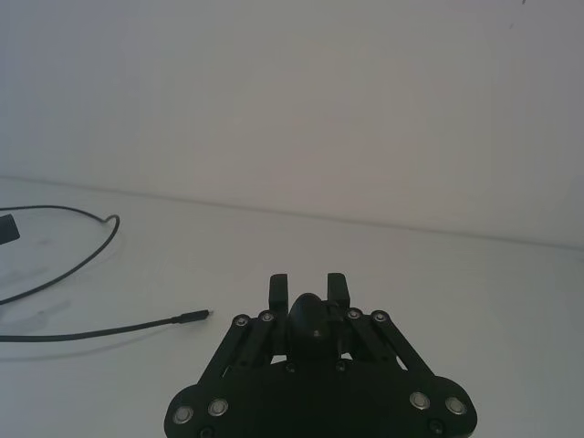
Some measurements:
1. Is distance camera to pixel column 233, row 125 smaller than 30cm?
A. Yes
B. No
B
